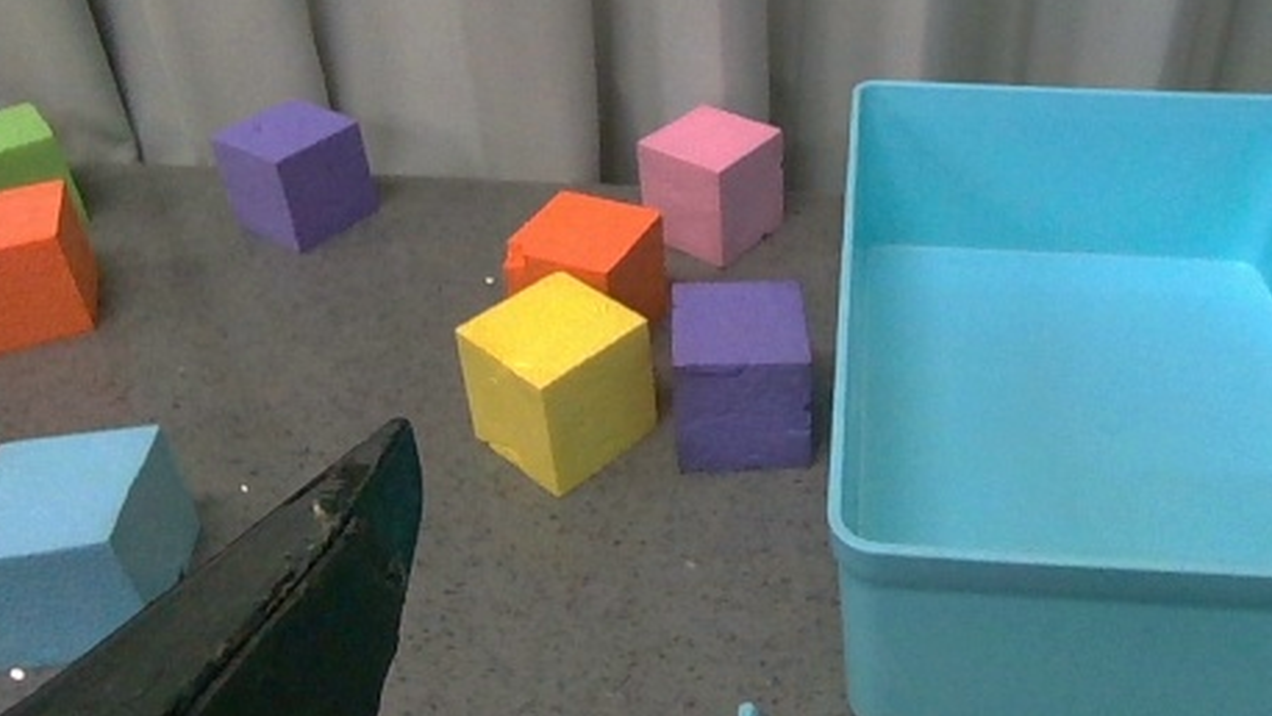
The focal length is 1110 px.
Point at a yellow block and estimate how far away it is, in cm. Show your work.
Position in the image: (559, 381)
Endpoints: (514, 297), (609, 460)
Size in the image = sqrt((609 - 514)^2 + (460 - 297)^2) = 189 px
Real size ≈ 8.3 cm
Distance from the camera = focal length * real size / size in the image = 1110 * 8.3 / 189 = 48.7 cm
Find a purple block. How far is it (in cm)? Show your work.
Position in the image: (295, 173)
Endpoints: (231, 201), (362, 149)
Size in the image = sqrt((362 - 231)^2 + (201 - 149)^2) = 141 px
Real size ≈ 8.4 cm
Distance from the camera = focal length * real size / size in the image = 1110 * 8.4 / 141 = 66.1 cm
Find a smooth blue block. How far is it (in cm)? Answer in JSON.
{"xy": [73, 534], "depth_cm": 37.7}
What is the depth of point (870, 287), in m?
0.61
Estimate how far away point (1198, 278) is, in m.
0.62
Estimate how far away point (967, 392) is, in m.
0.53
